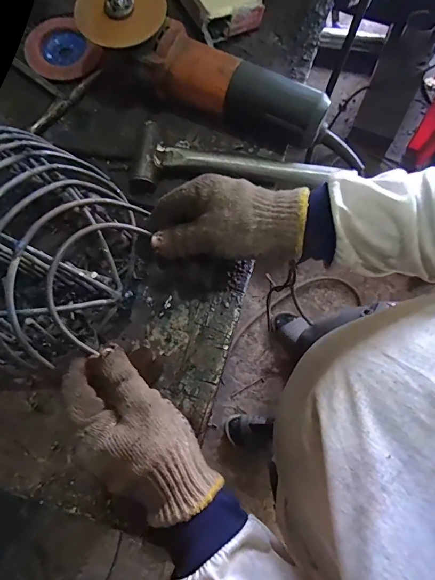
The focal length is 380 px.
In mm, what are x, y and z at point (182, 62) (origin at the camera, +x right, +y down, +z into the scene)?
(-37, -240, 403)

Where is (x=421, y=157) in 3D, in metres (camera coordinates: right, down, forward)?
(0.757, -0.491, 1.417)

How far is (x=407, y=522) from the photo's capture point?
0.666ft

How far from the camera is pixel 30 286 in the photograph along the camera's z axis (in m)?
0.399

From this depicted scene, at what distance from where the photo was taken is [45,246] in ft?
1.399

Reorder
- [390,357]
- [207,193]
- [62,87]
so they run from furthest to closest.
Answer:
[62,87] → [207,193] → [390,357]

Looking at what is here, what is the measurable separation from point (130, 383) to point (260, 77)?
1.099 feet

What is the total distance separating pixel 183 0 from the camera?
48.3 centimetres

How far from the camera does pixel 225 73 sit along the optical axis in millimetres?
403

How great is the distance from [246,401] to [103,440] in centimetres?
100.2

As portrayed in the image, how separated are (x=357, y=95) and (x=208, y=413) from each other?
151.2 centimetres

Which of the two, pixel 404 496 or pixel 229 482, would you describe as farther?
pixel 229 482

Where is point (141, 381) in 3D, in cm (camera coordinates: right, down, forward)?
(-6.0, 7.2, 30.0)

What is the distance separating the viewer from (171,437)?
279 millimetres

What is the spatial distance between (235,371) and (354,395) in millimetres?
1003

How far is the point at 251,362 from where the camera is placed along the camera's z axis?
4.124 ft

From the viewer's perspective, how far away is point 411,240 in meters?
0.306

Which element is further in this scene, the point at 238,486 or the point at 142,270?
the point at 238,486

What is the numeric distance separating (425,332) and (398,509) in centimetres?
11.8

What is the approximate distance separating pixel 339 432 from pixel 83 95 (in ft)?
1.535

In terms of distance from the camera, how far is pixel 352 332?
344mm

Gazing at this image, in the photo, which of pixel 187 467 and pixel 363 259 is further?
pixel 363 259

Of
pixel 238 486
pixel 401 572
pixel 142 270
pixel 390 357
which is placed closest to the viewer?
pixel 401 572
